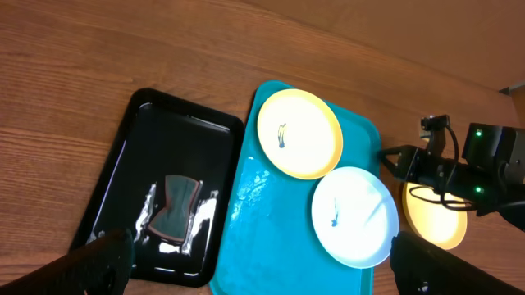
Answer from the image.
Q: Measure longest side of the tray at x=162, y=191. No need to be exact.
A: approx. 11 inches
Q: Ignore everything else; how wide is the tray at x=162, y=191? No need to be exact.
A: approx. 8 inches
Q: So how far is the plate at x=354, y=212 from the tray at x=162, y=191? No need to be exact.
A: approx. 14 inches
